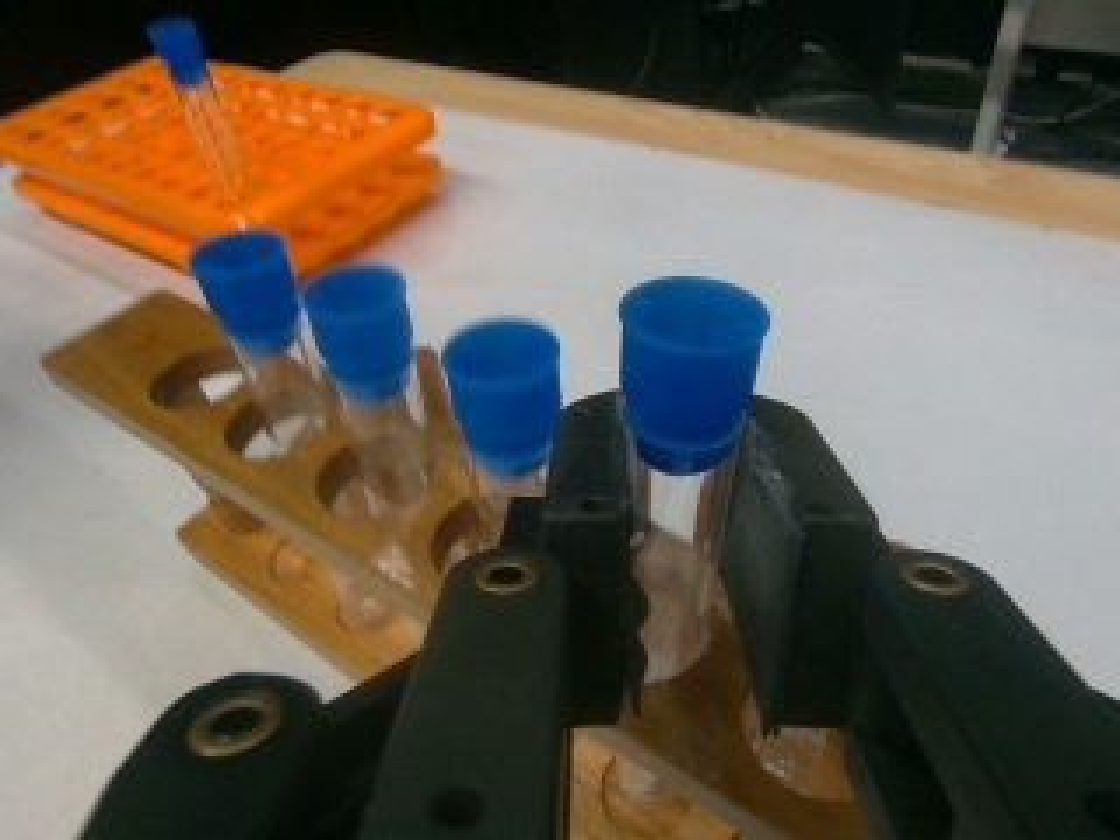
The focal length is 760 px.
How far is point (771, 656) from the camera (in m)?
0.08
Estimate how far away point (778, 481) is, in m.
0.08
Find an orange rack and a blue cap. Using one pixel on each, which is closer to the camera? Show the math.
Orange rack: at (99, 145), depth ~ 38.8 cm
Blue cap: at (698, 323), depth ~ 7.4 cm
Depths: 7.4 < 38.8
Closer to the camera: blue cap
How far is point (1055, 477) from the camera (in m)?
0.23
